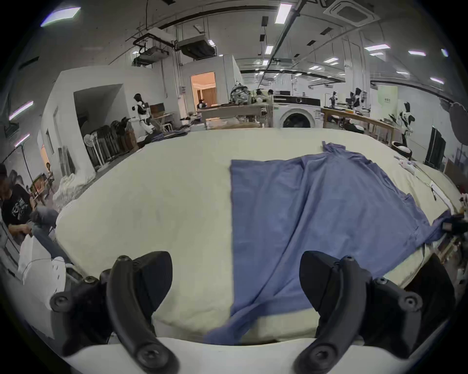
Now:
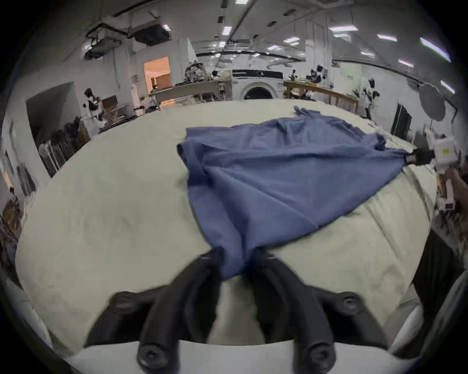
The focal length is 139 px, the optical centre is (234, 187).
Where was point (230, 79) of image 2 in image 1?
[272, 104]
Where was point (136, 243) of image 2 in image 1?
[196, 229]
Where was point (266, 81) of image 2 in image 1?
[304, 108]
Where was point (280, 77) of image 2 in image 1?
[317, 104]
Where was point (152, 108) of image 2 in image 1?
[197, 120]
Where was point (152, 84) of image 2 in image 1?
[198, 96]
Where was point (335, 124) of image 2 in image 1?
[355, 160]
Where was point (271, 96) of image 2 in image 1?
[309, 123]
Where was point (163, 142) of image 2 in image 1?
[213, 167]
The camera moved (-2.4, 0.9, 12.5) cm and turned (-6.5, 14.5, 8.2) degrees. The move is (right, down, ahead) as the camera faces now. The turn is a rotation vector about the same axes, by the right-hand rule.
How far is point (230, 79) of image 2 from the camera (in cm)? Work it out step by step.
Match in image 1: (272, 104)
Lens distortion: too large to triangulate
Estimated depth ≈ 114.7 cm
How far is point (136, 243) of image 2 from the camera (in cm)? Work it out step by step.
Match in image 1: (196, 229)
Lens distortion: too large to triangulate
Estimated depth ≈ 11.4 cm
